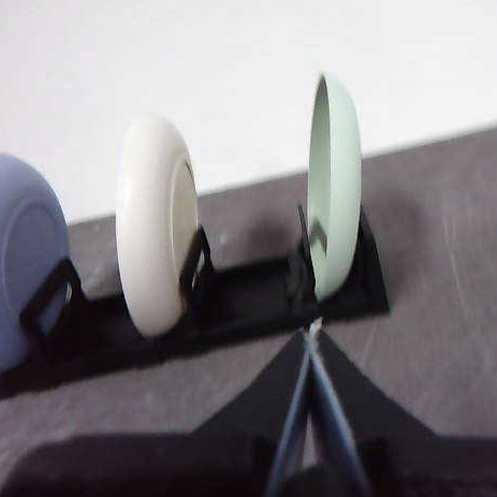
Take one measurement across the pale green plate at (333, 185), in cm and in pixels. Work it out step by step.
True size ≈ 16.5 cm
Opposite edges: (333, 77), (333, 292)
Apparent size = 292 - 77 = 215 px
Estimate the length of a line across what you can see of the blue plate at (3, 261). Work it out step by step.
True size ≈ 18.1 cm
Opposite edges: (15, 158), (15, 366)
Apparent size = 366 - 158 = 208 px
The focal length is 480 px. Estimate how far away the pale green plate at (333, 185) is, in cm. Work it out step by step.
Distance = focal length × true size / apparent size = 480 × 16.5 / 215 = 36.8 cm
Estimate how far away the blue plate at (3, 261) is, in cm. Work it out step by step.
Distance = focal length × true size / apparent size = 480 × 18.1 / 208 = 41.8 cm
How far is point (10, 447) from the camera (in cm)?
37.9
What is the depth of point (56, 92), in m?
0.727
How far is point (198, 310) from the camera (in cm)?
44.6
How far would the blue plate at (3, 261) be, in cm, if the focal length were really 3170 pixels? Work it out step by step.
Distance = focal length × true size / apparent size = 3170 × 18.1 / 208 = 275.9 cm
